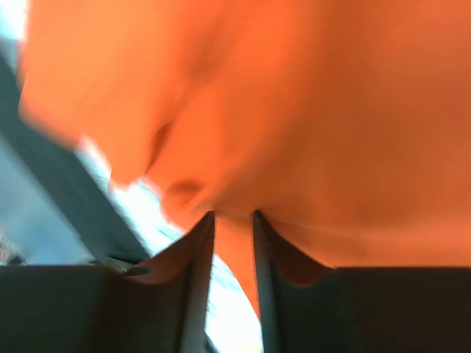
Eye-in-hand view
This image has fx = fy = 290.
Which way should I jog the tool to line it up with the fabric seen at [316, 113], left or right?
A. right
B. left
A
